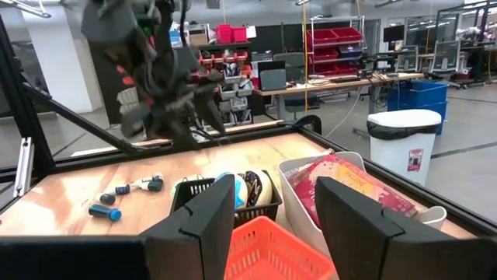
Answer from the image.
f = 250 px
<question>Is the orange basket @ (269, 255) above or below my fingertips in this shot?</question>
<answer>Below</answer>
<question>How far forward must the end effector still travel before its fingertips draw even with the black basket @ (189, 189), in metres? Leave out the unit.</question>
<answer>0.262</answer>
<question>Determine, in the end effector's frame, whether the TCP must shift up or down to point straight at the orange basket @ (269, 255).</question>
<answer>down</answer>
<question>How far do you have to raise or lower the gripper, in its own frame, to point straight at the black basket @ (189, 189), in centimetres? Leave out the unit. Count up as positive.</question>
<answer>-16.1</answer>
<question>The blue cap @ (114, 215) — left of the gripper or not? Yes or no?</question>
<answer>Yes</answer>
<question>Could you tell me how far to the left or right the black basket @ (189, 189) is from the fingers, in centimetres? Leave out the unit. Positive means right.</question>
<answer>-11.1</answer>
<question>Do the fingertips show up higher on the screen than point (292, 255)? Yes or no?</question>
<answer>Yes</answer>
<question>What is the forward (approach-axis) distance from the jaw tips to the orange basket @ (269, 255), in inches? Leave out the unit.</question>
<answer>5.3</answer>
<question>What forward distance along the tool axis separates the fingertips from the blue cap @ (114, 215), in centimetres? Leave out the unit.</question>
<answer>25.0</answer>
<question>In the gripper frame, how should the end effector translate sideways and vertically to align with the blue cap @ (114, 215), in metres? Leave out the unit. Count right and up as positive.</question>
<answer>[-0.236, -0.203]</answer>
